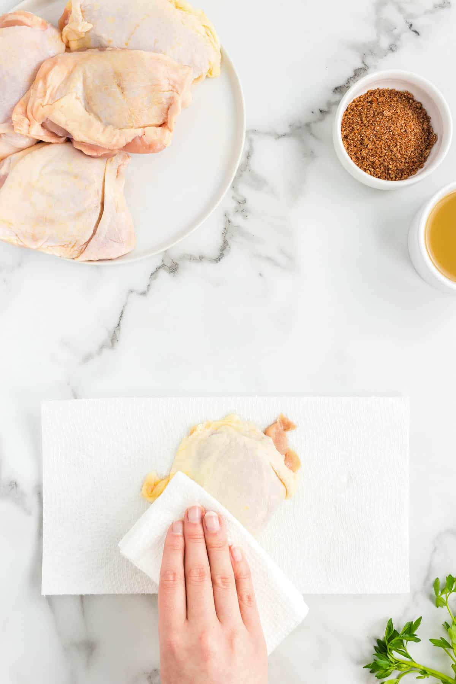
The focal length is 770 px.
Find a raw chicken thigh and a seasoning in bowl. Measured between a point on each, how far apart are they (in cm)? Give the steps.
Raw chicken thigh: pixel (105, 101), depth ≈ 53.3 cm
Seasoning in bowl: pixel (387, 133), depth ≈ 57.6 cm
Difference in the image plane ≈ 20.5 cm
Depth difference = 57.6 - 53.3 = 4.3 cm
Distance = √(difference in the image plane² + depth difference²) = √(20.5² + 4.3²) = 20.9 cm
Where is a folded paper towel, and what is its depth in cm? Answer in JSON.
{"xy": [296, 536], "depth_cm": 59.1}
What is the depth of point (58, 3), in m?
0.573
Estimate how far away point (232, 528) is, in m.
0.555
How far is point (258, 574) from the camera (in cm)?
55.8
